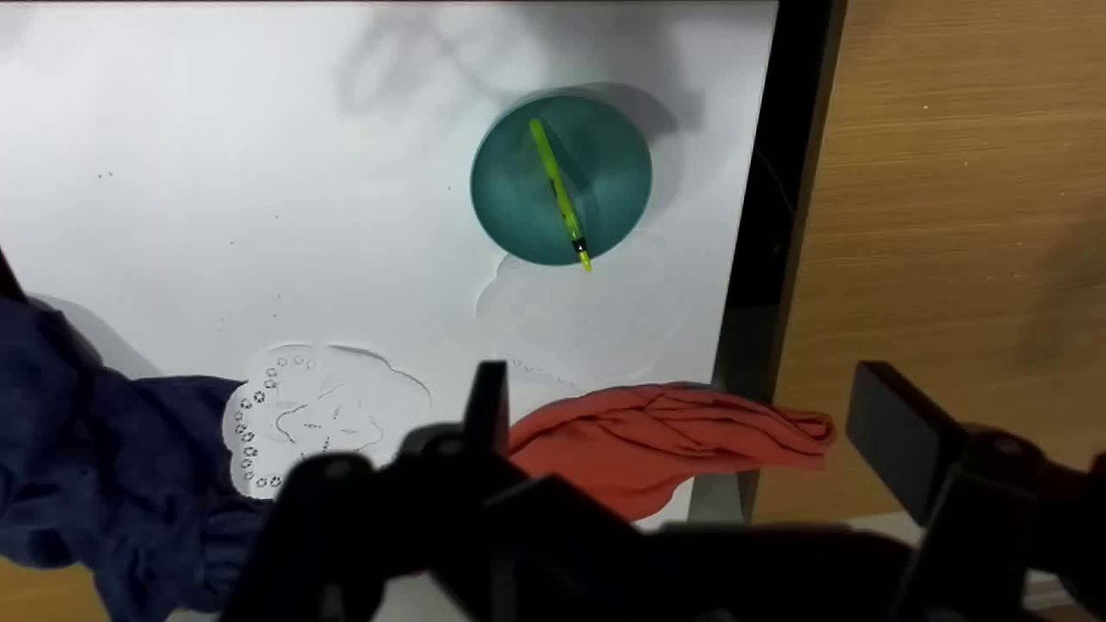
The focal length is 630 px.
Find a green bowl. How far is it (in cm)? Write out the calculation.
Location: (507, 195)
Edges: (513, 255), (609, 103)
Size in pixels = √((609 − 513)² + (255 − 103)²) = 180 px
Physical size ≈ 17.4 cm
Distance from the camera = focal length × physical size ÷ size in pixels = 630 × 17.4 ÷ 180 = 60.9 cm
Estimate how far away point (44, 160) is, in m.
0.57
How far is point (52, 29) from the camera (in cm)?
51.5
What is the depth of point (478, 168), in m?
0.60
